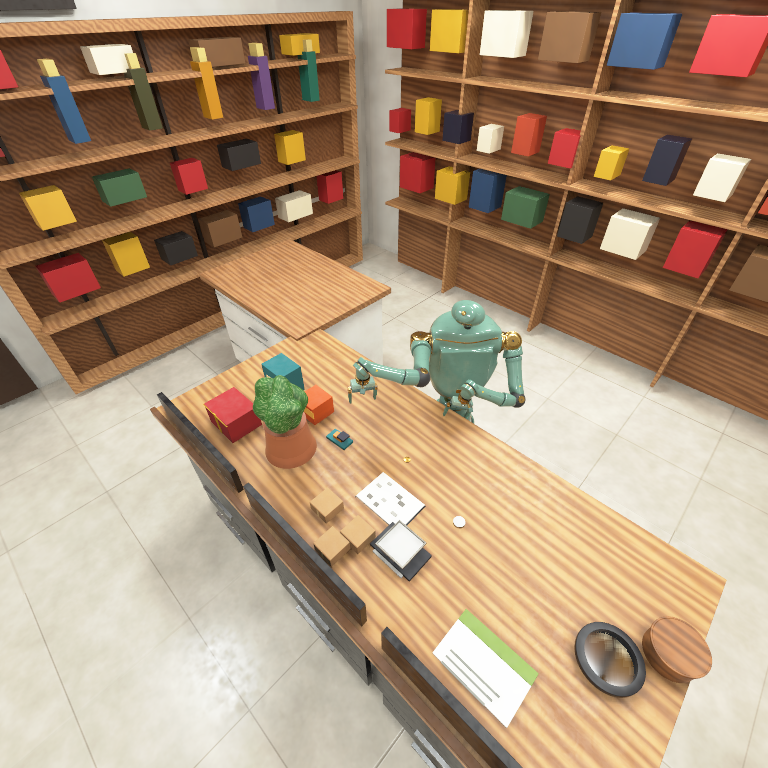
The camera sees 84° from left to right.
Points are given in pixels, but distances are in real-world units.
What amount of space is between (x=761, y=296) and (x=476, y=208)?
7.447 feet

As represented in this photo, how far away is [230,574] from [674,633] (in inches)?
88.40

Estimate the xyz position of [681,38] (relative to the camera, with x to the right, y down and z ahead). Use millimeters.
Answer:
(1879, -2182, 2687)

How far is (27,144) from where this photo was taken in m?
2.888

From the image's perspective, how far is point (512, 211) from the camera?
12.292 ft

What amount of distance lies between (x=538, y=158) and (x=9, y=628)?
4901 millimetres

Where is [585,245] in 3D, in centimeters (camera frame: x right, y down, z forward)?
(176.6, -121.4, 373.0)

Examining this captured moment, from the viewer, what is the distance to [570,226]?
3.473 metres

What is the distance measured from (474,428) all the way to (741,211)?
249.0cm

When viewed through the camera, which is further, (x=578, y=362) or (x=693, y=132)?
(x=578, y=362)

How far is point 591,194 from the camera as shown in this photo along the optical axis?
326.4 cm

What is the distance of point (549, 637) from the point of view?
1529mm

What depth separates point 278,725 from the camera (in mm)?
2043

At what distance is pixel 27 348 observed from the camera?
11.787 feet

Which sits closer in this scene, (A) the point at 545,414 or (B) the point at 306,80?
(A) the point at 545,414

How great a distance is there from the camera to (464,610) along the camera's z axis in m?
1.597

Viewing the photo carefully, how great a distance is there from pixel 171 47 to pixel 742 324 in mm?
4648

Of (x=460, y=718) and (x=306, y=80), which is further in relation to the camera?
(x=306, y=80)

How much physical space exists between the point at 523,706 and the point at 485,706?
0.125 metres

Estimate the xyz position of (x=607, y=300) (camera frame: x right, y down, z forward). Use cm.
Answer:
(201.4, -75.2, 383.4)

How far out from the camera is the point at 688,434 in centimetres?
337.5

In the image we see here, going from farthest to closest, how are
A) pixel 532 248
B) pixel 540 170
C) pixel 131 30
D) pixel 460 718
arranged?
pixel 532 248 → pixel 540 170 → pixel 131 30 → pixel 460 718

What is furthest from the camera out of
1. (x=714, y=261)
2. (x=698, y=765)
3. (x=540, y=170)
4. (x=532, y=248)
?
(x=532, y=248)
